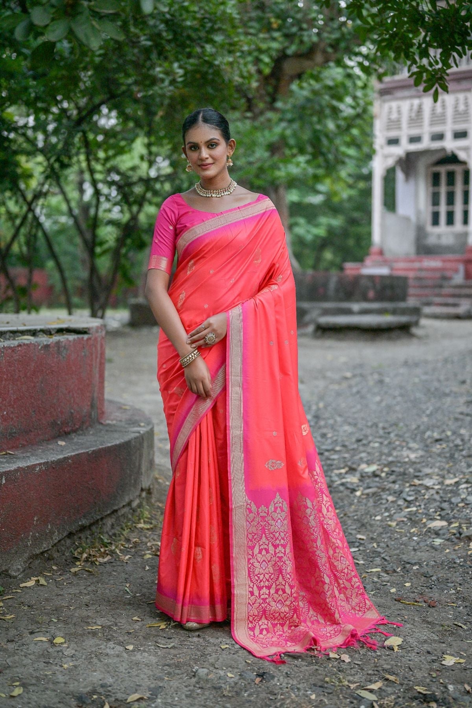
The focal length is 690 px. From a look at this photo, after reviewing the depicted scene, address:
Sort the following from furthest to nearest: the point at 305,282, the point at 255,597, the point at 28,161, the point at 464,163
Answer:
1. the point at 464,163
2. the point at 305,282
3. the point at 28,161
4. the point at 255,597

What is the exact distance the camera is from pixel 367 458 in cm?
488

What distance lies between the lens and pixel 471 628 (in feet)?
8.17

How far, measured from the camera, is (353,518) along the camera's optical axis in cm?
386

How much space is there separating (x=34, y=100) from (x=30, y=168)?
2053 mm

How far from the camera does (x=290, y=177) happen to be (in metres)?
9.52

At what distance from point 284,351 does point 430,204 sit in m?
17.0

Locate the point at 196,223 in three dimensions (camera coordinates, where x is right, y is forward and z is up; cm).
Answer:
(-14, 244, 46)

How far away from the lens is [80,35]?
7.12 ft

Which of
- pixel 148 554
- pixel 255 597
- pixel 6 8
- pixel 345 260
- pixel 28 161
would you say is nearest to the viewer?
pixel 255 597

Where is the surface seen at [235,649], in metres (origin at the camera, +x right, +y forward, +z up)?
(0.00, 2.27, -0.97)

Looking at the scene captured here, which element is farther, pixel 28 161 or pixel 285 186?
pixel 285 186

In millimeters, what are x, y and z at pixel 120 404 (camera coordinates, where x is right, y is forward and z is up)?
(-697, 4188, -306)

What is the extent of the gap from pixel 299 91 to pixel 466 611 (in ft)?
23.2

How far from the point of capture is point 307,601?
2.48 meters

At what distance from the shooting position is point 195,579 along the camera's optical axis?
239cm

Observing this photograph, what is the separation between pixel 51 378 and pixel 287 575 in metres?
1.36

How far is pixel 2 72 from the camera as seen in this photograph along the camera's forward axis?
5.43 meters

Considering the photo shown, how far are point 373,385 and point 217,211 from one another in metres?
5.03

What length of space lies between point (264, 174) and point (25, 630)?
25.1ft

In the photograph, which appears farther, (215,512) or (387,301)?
(387,301)

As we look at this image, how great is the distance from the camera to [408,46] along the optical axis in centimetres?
317

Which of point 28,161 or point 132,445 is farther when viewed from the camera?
point 28,161
